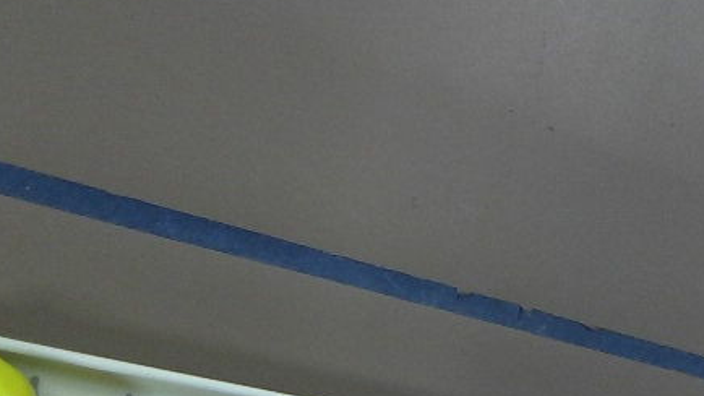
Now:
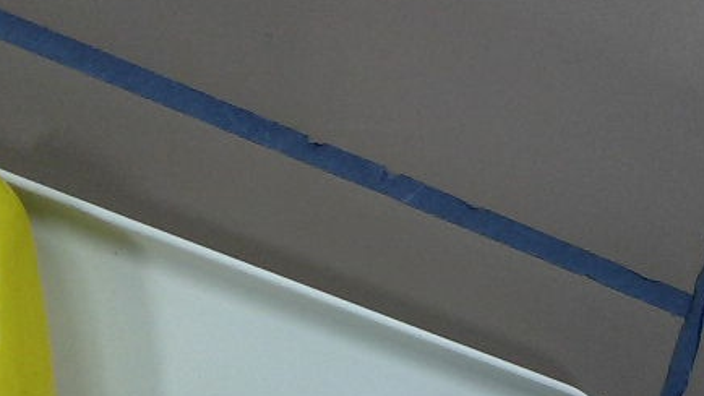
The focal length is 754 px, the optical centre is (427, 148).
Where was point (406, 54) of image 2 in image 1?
[526, 199]
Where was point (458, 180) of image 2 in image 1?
[577, 306]
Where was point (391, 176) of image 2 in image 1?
[526, 312]
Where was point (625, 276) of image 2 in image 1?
[703, 364]
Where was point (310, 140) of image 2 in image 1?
[458, 291]
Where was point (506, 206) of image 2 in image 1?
[615, 322]
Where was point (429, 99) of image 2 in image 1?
[548, 238]
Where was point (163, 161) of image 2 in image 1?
[338, 334]
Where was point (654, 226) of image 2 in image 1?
out of view
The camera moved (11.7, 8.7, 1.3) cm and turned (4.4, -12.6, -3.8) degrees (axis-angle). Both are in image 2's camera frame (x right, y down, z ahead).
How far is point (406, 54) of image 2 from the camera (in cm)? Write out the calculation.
In image 1: (526, 199)
Lens distortion: small
With the camera's turn undone = (526, 199) rotated by (-4.4, 12.6, 3.8) degrees = (698, 275)
Shift in x = 698 − 406 = 292 px
Pixels from centre = 698 − 427 = 271 px
Depth = (focal length × move right − pixels from centre × move ahead) ÷ shift = (754 × 11.7 − 271 × 1.3) ÷ 292 = (8821.8 − 352.3) ÷ 292 = 8469.5 ÷ 292 = 29.0 cm
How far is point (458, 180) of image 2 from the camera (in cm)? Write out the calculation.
In image 1: (577, 306)
Lens distortion: small
With the camera's turn undone = (577, 306) rotated by (-4.4, 12.6, 3.8) degrees = (751, 398)
Shift in x = 751 − 458 = 293 px
Pixels from centre = 751 − 427 = 324 px
Depth = (focal length × move right − pixels from centre × move ahead) ÷ shift = (754 × 11.7 − 324 × 1.3) ÷ 293 = (8821.8 − 421.2) ÷ 293 = 8400.6 ÷ 293 = 28.7 cm
